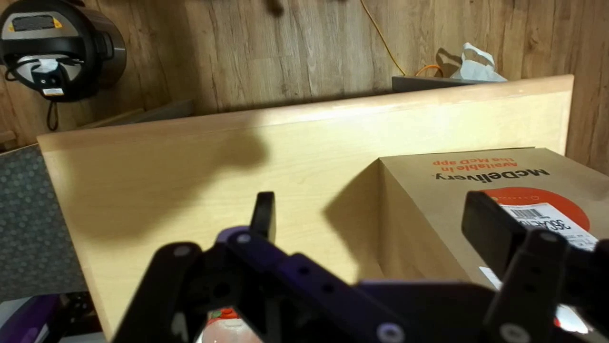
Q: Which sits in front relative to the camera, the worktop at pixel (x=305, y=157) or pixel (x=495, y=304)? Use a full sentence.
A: Of the worktop at pixel (x=305, y=157) and pixel (x=495, y=304), the lower depth value goes to pixel (x=495, y=304).
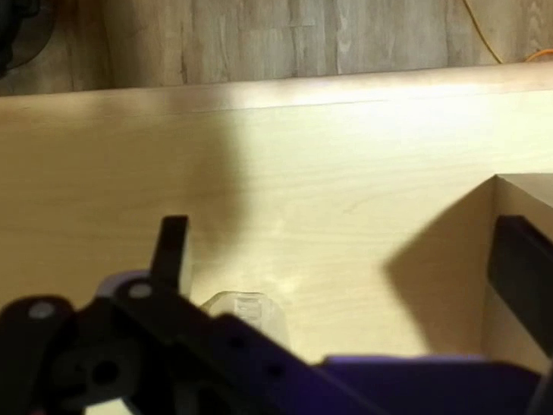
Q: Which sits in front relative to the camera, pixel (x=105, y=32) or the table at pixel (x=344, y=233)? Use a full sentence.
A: Of pixel (x=105, y=32) and the table at pixel (x=344, y=233), the lower depth value goes to the table at pixel (x=344, y=233).
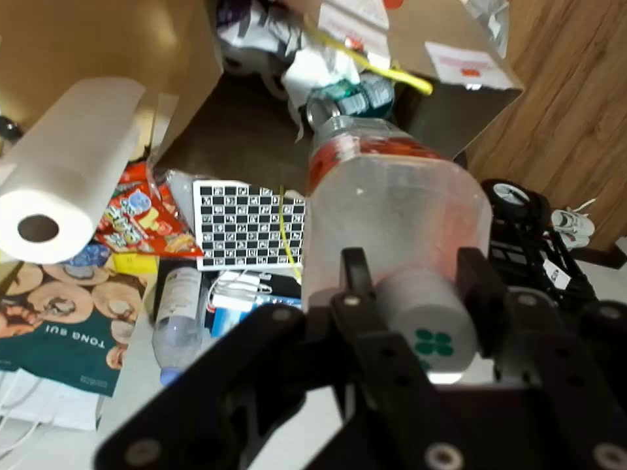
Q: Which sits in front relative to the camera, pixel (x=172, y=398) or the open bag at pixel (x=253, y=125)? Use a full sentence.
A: Of pixel (x=172, y=398) and the open bag at pixel (x=253, y=125), the lower depth value goes to pixel (x=172, y=398).
